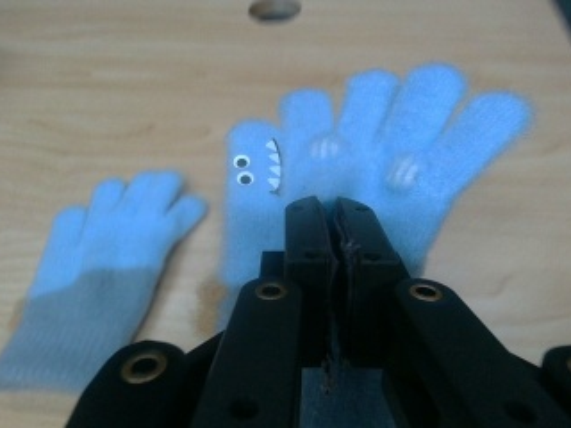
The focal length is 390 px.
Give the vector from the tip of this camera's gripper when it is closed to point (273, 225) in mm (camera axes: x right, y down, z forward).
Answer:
(-14, -2, 44)

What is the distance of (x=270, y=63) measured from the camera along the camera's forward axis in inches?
12.36

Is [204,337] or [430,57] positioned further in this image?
[430,57]

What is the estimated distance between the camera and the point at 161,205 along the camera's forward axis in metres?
0.22

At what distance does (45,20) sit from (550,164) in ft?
1.47

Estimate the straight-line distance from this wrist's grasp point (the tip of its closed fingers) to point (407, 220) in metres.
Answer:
0.05

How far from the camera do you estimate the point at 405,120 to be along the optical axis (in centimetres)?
14.8

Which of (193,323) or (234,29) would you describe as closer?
(193,323)

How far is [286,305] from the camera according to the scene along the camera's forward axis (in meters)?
0.07

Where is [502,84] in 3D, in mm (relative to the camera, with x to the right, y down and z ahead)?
(161, -96, 286)

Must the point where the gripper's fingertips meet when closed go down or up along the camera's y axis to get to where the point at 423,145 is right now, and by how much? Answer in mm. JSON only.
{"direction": "up", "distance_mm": 32}

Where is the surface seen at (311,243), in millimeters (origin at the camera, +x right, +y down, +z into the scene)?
(6, 7, 88)

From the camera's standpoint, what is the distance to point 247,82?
301mm

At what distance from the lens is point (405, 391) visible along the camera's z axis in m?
0.07

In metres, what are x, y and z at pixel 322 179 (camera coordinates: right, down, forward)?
(0.015, -0.014, 0.155)

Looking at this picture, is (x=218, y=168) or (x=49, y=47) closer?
(x=218, y=168)

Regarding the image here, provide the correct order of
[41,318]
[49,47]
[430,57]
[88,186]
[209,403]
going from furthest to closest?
[49,47]
[430,57]
[88,186]
[41,318]
[209,403]

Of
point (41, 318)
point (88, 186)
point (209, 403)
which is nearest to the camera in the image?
point (209, 403)

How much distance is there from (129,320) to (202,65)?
217 mm

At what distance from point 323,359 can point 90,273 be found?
0.16 metres

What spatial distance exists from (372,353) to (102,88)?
308 millimetres

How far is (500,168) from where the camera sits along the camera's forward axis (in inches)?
9.49

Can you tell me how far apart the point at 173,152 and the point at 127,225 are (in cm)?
6.9

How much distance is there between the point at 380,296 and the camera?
0.256 ft

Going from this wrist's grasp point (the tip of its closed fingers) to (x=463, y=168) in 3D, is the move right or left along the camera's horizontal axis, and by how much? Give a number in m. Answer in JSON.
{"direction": "right", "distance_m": 0.055}

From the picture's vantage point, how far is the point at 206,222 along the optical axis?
22.9 cm

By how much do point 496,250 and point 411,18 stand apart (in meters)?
0.23
